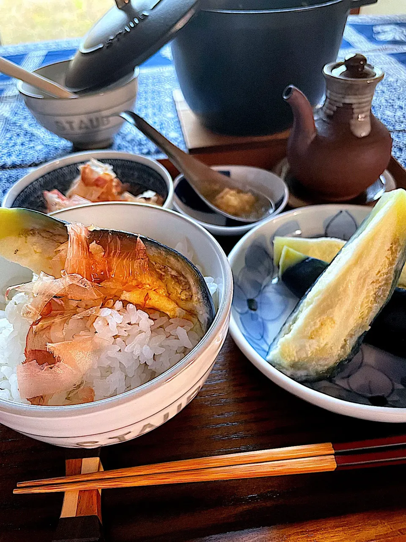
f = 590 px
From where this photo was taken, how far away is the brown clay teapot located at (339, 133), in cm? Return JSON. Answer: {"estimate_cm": 45.9}
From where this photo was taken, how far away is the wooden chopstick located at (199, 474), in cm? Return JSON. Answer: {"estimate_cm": 31.7}
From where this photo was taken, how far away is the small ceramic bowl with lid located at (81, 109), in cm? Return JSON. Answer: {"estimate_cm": 52.9}
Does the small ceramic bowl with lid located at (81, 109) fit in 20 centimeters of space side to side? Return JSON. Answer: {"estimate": true}
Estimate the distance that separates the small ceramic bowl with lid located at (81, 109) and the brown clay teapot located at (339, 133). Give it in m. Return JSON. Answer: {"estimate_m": 0.228}
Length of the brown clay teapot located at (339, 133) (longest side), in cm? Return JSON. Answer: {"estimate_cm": 11.4}
